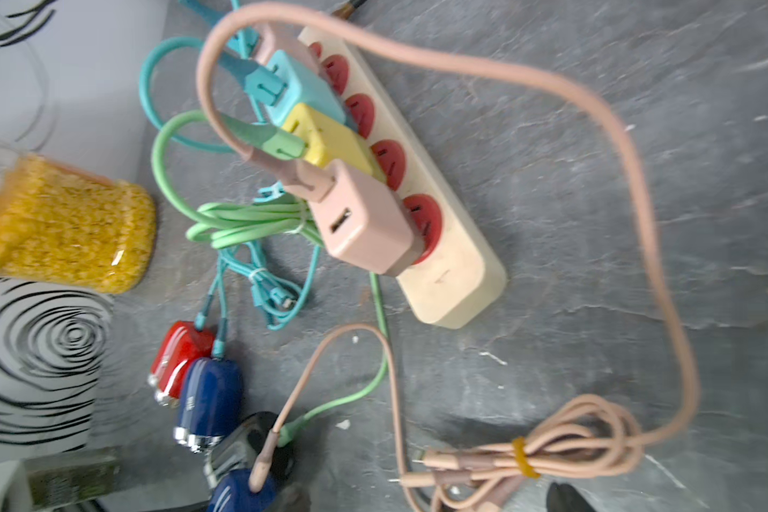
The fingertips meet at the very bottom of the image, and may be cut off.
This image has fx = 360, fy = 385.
Determine the lateral and vertical displacement of the end effector required to align it with the pink charger seen at (366, 222) in the tool frame.
0.027 meters to the left / 0.047 meters up
How far ahead of your fingertips is the pink charger seen at (366, 222), counting only the way the gripper faces?
0.082 meters
